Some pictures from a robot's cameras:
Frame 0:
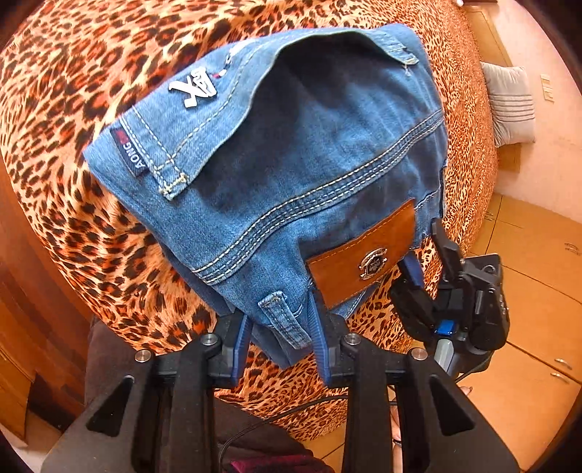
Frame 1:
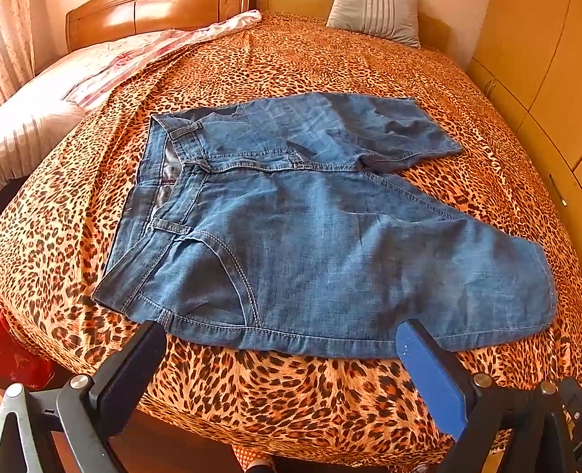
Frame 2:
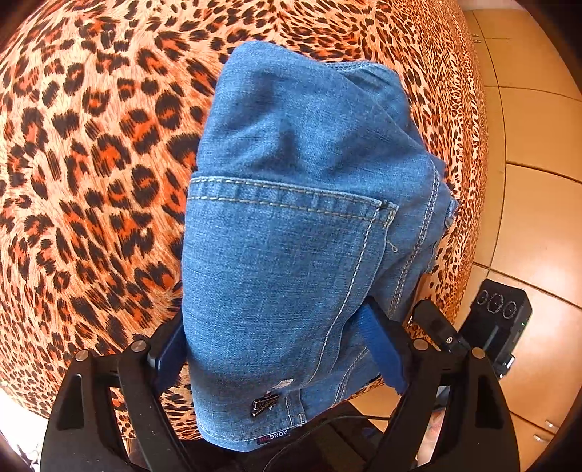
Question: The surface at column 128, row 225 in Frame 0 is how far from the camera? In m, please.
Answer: around 0.125 metres

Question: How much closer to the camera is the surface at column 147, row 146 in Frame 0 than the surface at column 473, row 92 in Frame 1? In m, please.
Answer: 0.714 metres

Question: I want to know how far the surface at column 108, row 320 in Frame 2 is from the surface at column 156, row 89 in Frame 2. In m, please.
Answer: around 0.122 metres

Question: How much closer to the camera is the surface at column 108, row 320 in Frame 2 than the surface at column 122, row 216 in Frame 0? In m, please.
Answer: 0.030 metres

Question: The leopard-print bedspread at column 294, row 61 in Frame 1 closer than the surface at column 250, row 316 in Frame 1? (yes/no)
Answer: no

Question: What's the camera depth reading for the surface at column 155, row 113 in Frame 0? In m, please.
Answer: around 0.077 metres

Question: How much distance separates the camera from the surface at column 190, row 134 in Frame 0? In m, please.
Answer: around 0.085 metres

